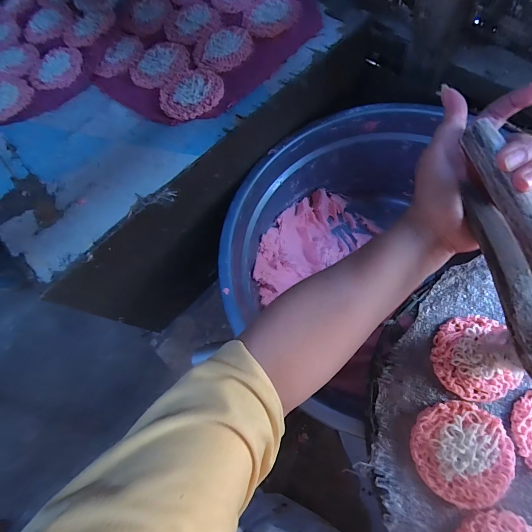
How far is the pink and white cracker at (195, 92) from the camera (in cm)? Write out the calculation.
Endpoints: (159, 94), (224, 94)
Physical size ≈ 8.1 cm
Size in the image = 224 − 159 = 65 px
Focal length ≈ 300 px
Distance from the camera = focal length × physical size / size in the image = 300 × 8.1 / 65 = 37.4 cm
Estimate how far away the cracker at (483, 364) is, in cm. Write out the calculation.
Endpoints: (431, 364), (521, 364)
Physical size ≈ 8.4 cm
Size in the image = 521 − 431 = 90 px
Distance from the camera = focal length × physical size / size in the image = 300 × 8.4 / 90 = 28.0 cm
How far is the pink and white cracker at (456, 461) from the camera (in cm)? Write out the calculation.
Endpoints: (462, 401), (463, 509)
Physical size ≈ 9.3 cm
Size in the image = √((463 − 462)² + (509 − 401)²) = 108 px
Distance from the camera = focal length × physical size / size in the image = 300 × 9.3 / 108 = 25.8 cm
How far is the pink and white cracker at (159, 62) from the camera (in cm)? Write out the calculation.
Endpoints: (133, 82), (185, 47)
Physical size ≈ 8.5 cm
Size in the image = √((185 − 133)² + (82 − 47)²) = 63 px
Distance from the camera = focal length × physical size / size in the image = 300 × 8.5 / 63 = 40.5 cm
